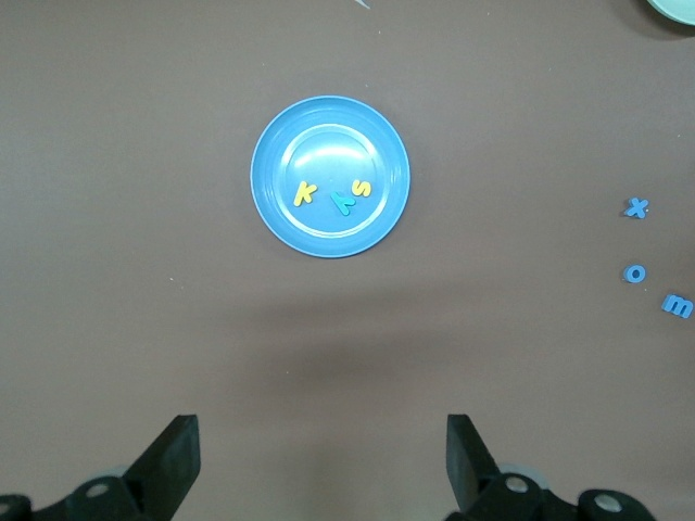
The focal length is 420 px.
Operator: Given 80 centimetres, is the spot at pixel column 633, row 258 nearer the camera than that?
1. No
2. Yes
Robot: 2
Operator: distance from camera to the spot at pixel column 457, row 220?
1. 55 centimetres
2. 26 centimetres
Robot: 1
Operator: I'd like the distance from the camera to the spot at pixel column 155, row 220.
1. 55 centimetres
2. 109 centimetres
3. 77 centimetres
4. 153 centimetres
Robot: 1
Operator: distance from camera to the spot at pixel column 654, row 92?
1. 53 centimetres
2. 27 centimetres
Robot: 1
